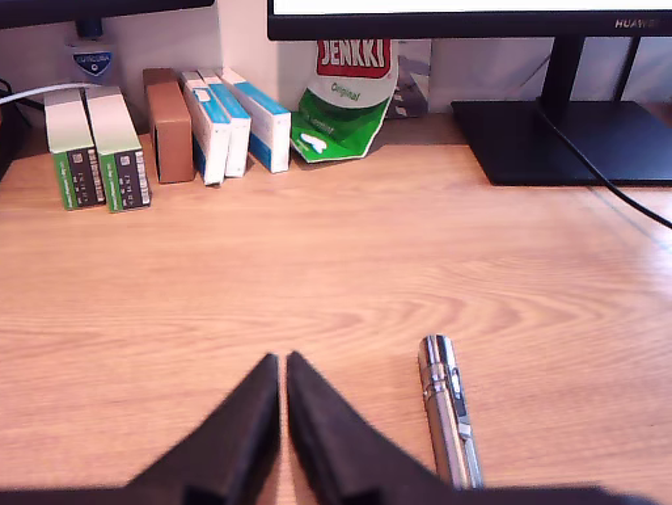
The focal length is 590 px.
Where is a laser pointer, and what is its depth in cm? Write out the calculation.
Location: (447, 412)
Edges: (428, 416), (466, 408)
Span in the image = sqrt((466 - 428)^2 + (416 - 408)^2) = 39 px
Physical span: about 1.8 cm
Depth = focal length * physical span / span in the image = 590 * 1.8 / 39 = 27.2 cm
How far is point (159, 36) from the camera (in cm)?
56.7
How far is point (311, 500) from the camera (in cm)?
9.9
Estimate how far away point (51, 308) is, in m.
0.35
